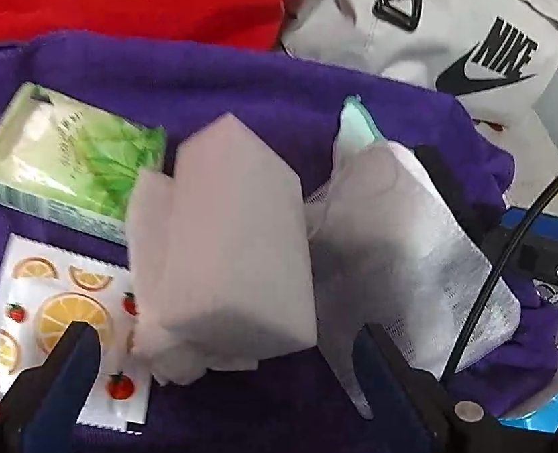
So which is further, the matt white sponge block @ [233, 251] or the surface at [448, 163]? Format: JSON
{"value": "surface at [448, 163]"}

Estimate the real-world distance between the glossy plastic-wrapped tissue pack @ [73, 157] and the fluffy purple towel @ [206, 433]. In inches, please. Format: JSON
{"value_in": 4.7}

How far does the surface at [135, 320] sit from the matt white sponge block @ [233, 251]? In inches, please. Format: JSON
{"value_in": 2.0}

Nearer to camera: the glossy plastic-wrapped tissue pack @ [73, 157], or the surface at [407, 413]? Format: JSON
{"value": "surface at [407, 413]"}

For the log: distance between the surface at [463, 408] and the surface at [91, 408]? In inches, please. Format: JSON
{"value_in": 4.7}

